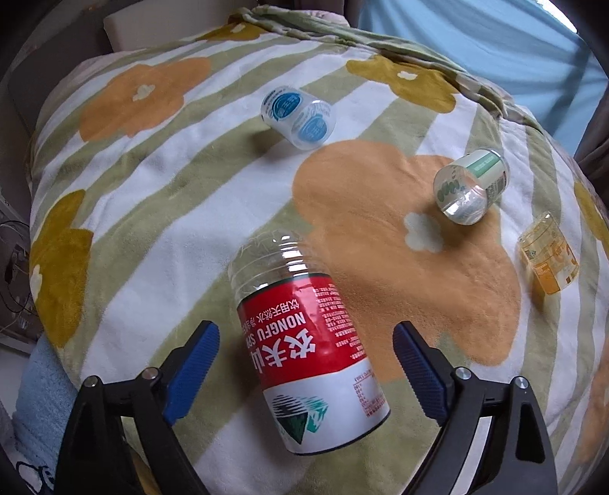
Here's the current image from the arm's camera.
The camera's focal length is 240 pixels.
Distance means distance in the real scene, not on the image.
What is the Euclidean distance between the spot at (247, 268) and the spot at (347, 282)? Close to 8.1 cm.
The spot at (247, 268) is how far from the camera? 12.7 cm or so.
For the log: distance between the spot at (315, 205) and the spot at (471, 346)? ~18.3 cm
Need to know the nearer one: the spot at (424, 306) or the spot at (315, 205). the spot at (424, 306)
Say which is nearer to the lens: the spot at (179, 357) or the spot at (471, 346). Looks like the spot at (179, 357).
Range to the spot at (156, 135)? 27.5 cm from the camera.
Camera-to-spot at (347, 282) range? 17.5 cm or so.
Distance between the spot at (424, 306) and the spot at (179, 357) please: It comes to 16.8 cm.
